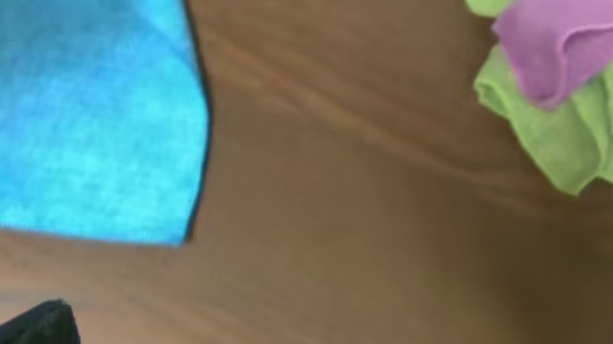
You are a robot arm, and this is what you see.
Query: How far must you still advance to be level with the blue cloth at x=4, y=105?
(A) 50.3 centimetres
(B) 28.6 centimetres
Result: B
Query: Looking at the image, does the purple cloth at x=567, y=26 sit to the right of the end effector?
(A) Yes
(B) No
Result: A
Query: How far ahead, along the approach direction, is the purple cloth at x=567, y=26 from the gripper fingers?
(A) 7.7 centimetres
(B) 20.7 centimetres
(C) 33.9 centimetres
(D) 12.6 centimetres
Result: C
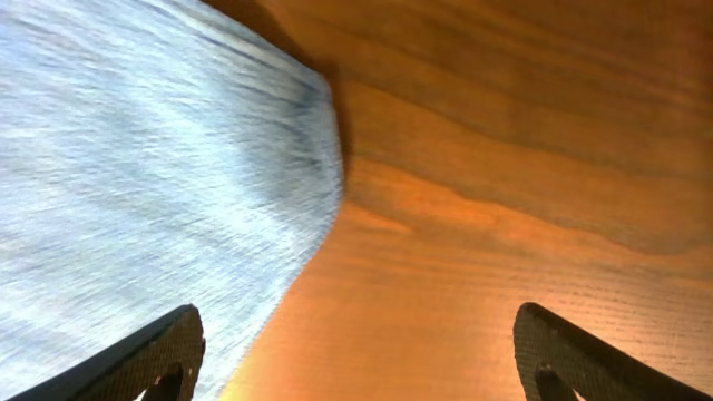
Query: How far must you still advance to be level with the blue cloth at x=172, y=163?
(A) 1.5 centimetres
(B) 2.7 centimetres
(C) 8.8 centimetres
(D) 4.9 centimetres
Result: D
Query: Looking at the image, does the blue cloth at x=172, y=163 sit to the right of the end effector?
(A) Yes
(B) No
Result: B
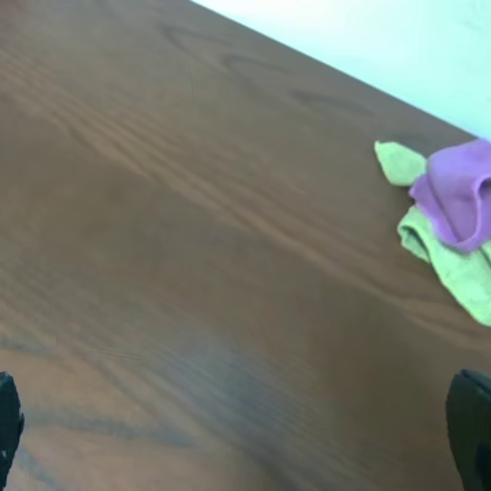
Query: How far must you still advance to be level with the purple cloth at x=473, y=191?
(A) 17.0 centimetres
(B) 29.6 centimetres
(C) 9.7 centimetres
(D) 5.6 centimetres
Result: B
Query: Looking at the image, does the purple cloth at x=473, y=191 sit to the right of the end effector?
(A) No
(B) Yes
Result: B
